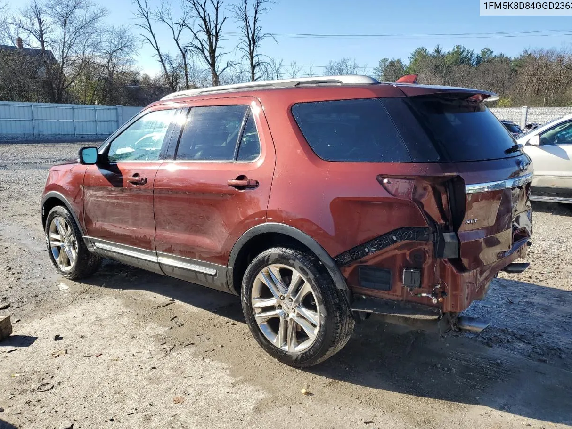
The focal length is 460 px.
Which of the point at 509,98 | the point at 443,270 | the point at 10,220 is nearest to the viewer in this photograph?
the point at 443,270

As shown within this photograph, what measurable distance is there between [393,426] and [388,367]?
2.19ft

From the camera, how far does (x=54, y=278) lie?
515 centimetres

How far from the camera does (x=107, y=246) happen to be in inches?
181

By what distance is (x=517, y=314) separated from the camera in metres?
4.06

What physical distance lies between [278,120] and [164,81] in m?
44.6

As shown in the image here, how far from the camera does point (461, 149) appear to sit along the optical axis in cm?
279

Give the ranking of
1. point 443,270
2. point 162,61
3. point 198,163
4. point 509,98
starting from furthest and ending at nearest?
point 162,61
point 509,98
point 198,163
point 443,270

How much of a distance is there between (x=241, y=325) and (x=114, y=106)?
3647 centimetres

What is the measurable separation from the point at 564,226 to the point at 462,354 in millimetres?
5068

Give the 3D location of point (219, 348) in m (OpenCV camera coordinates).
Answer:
(-0.52, 1.05, 3.58)

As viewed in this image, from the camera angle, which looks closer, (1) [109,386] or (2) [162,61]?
(1) [109,386]

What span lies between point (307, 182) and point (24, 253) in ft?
15.3

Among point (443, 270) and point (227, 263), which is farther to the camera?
point (227, 263)

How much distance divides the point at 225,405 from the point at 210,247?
49.1 inches

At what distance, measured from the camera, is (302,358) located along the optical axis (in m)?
3.15

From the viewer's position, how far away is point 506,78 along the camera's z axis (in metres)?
41.3

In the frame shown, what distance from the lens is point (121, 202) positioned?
4.36 meters

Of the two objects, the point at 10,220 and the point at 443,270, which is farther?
the point at 10,220

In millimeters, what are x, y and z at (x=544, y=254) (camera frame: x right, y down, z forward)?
(3318, 508, 5827)

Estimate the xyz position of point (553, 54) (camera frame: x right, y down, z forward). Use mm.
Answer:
(21115, -12649, 36009)

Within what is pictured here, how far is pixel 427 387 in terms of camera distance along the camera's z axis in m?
3.01

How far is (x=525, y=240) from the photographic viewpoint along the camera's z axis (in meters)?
3.35
